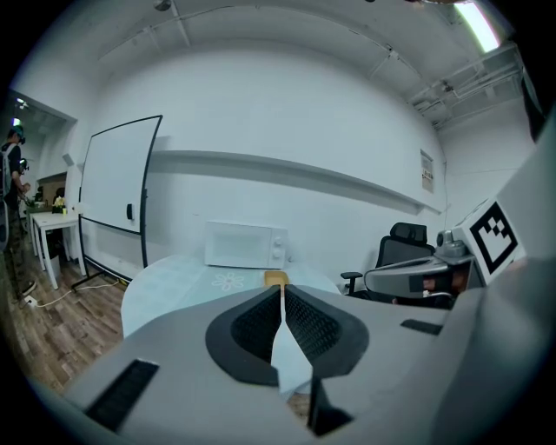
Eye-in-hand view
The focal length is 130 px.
Need depth of pixel [346, 143] from the camera. In m, please.

0.950

What's the distance from my viewpoint to pixel [313, 245]? In m, please.

1.153

From the viewpoint of this shot, is pixel [311, 153] under 1.3 metres away?

yes

Pixel [177, 229] and pixel [313, 245]: distance? In m, please.

1.219

Quick one: depth of pixel [188, 234]? In m, please.

1.002

